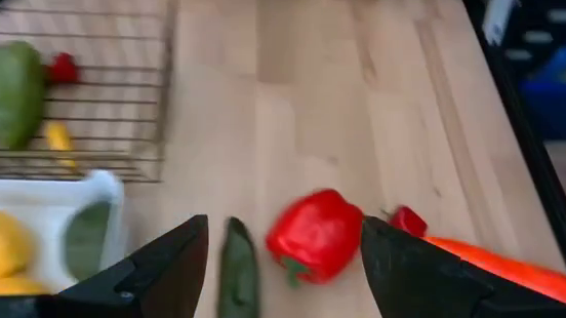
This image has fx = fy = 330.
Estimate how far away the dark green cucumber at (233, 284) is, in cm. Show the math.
Actual span ≈ 3.6 cm
Endpoints: (219, 284), (259, 285)
Span in the image = √((259 - 219)² + (285 - 284)²) = 40 px
Depth = focal length × actual span / span in the image = 330 × 3.6 / 40 = 29.7 cm
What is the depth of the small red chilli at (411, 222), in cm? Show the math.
Actual span ≈ 3.6 cm
Endpoints: (393, 213), (427, 230)
Span in the image = √((427 - 393)² + (230 - 213)²) = 38 px
Depth = focal length × actual span / span in the image = 330 × 3.6 / 38 = 31.3 cm
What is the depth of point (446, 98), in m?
0.434
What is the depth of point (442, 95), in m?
0.435
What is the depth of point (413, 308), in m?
0.076
